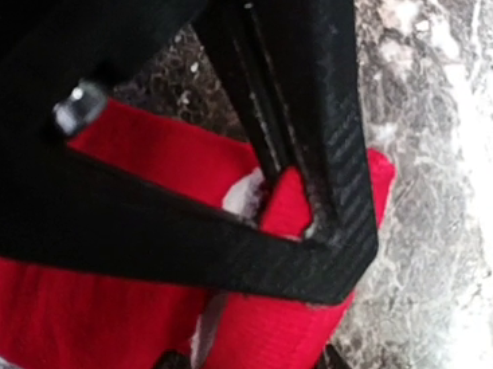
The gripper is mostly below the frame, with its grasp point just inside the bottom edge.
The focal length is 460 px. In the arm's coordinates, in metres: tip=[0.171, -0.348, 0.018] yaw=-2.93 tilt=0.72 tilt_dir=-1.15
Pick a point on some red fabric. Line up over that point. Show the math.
Red fabric: at (90, 334)
Where the gripper would land: (248, 362)
Error right in the picture ~ -0.039 m
Error up in the picture ~ 0.003 m
Picture right, in the arm's axes = (cos(yaw), sin(yaw)) = (cos(-2.93), sin(-2.93)) = (-0.978, -0.210)
Picture up, in the arm's axes = (-sin(yaw), cos(yaw)) = (0.210, -0.978)
Move = error right * picture right + error up * picture up = -0.039 * (-0.978, -0.210) + 0.003 * (0.210, -0.978) = (0.039, 0.005) m
Target = tip + move = (0.171, -0.348) + (0.039, 0.005) = (0.210, -0.343) m
Distance to move = sqrt(0.039**2 + 0.005**2) = 0.039 m
Lined up already (within 0.02 m)? 0.039 >= 0.02, so no
